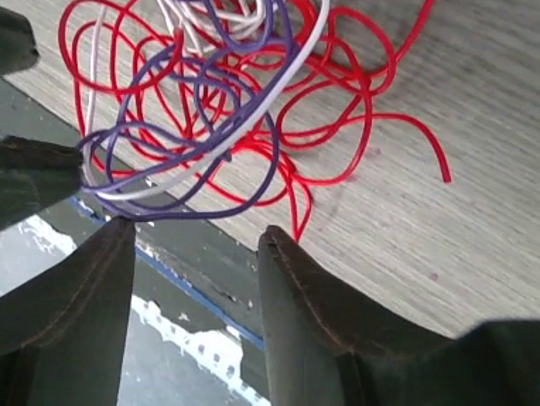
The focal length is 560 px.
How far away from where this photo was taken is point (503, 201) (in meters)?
0.172

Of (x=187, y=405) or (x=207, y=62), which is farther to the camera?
(x=187, y=405)

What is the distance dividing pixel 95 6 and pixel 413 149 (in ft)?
0.456

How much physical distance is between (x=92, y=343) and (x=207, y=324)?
0.229 m

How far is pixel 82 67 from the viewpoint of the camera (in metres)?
0.246

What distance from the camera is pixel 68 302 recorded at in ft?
0.282

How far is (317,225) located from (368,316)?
0.137 meters

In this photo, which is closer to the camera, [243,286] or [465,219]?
[465,219]

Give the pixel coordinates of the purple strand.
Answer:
[178,204]

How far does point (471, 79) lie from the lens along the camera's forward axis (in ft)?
0.507

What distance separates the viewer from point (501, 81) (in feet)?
0.494

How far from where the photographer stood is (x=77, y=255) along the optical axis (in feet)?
0.358

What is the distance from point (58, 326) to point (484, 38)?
0.125m

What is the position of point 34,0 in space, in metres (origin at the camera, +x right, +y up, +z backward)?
(-0.108, 0.093, -0.238)

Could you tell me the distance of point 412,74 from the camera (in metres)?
0.163

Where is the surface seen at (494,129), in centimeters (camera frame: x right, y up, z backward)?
(6.2, 2.1, -16.0)

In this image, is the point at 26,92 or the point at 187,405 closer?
the point at 26,92

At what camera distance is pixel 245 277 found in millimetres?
273
